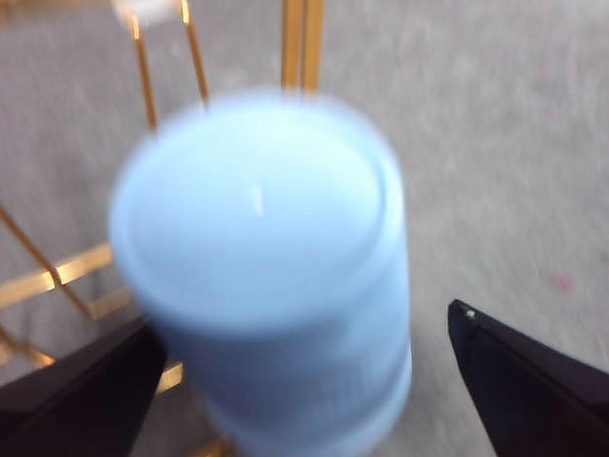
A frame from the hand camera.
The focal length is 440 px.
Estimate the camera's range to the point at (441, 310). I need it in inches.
~9 in
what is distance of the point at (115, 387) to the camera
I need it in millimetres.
~100 mm
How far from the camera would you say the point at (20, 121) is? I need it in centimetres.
~32 cm
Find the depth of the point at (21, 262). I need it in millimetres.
~249 mm
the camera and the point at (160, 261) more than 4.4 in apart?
no
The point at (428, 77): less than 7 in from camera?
no
